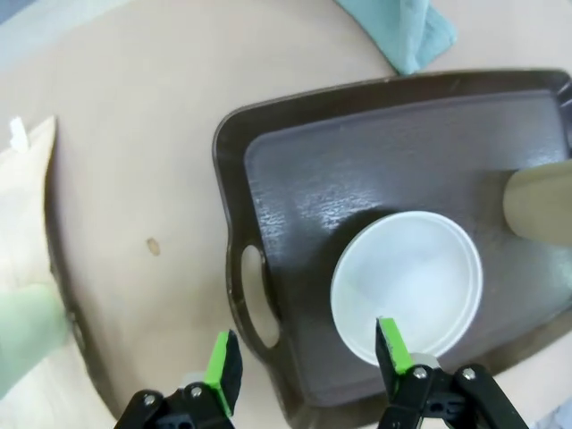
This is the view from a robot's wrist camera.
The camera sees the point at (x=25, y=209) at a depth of two hundred twenty millimetres.
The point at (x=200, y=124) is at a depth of two hundred forty-one millimetres.
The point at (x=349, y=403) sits two hundred sixty-seven millimetres from the camera.
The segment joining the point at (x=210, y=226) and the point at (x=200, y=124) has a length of eighty-one millimetres.
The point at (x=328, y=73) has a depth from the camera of two hundred fifty-three millimetres.
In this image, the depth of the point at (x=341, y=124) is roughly two hundred forty-eight millimetres.
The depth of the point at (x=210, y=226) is two hundred forty-nine millimetres.
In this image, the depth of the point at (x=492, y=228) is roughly two hundred forty-seven millimetres.
